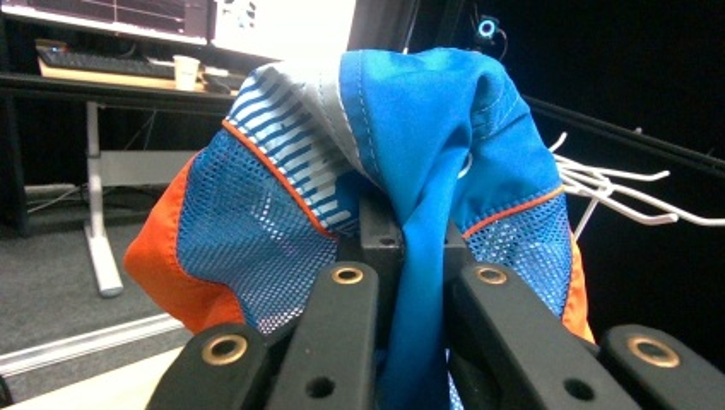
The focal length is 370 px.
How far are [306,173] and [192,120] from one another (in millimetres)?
1936

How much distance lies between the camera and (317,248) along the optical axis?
4.03 inches

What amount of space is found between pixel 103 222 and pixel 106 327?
0.659 m

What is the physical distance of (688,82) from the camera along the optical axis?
94.6 centimetres

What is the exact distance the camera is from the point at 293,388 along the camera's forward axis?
0.159ft

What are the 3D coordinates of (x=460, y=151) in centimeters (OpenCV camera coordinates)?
(2.5, -1.4, 9.6)

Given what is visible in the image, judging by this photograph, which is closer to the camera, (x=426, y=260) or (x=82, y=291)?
(x=426, y=260)

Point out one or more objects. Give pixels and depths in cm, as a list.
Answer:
- cap (402,180): 9.1 cm
- paper cup (183,72): 113.5 cm

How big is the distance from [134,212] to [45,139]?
0.469m

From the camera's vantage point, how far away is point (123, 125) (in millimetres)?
1663

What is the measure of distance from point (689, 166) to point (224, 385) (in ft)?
4.093

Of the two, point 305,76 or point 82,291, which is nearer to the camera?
point 305,76

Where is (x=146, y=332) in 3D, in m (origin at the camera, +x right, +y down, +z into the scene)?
(-0.725, 0.425, 1.235)

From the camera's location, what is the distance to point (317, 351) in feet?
0.180

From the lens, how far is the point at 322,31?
1.523 meters

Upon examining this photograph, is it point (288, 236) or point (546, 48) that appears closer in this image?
point (288, 236)

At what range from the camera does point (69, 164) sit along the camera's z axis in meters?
1.720

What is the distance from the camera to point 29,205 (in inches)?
62.88
